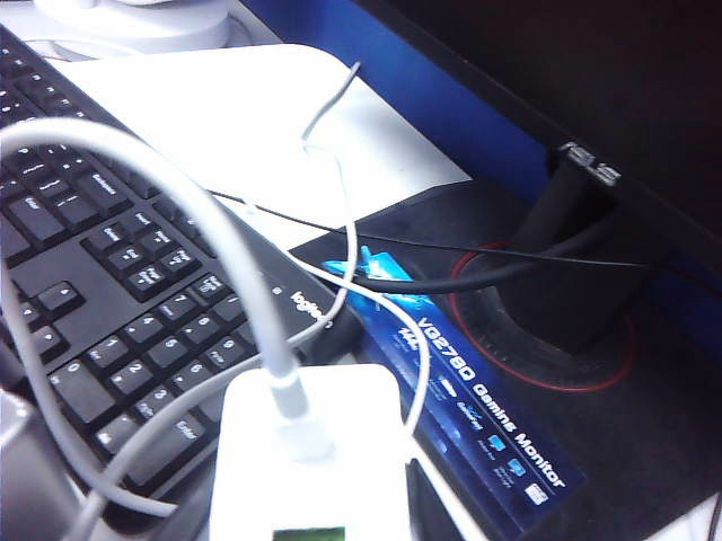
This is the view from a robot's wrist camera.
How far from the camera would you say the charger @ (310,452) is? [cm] 8.4 centimeters.
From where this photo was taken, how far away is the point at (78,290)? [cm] 26.1 centimeters.
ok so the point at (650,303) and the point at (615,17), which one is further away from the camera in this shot The point at (650,303).
